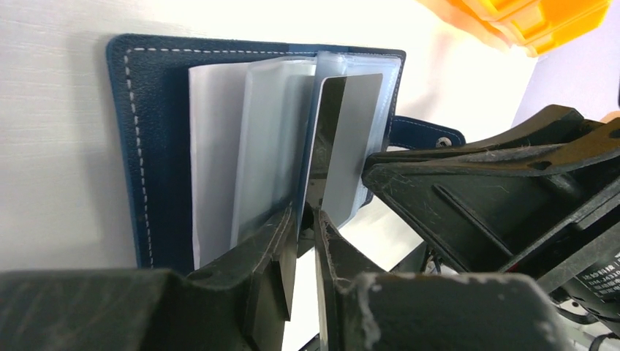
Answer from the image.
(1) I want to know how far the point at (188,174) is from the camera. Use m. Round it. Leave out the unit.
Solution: 0.10
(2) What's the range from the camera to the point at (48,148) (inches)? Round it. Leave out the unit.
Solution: 3
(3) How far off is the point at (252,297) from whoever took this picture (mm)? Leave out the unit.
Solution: 63
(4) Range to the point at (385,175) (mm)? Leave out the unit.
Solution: 166
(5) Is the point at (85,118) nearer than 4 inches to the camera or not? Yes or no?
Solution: yes
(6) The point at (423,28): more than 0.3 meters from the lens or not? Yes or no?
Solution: no
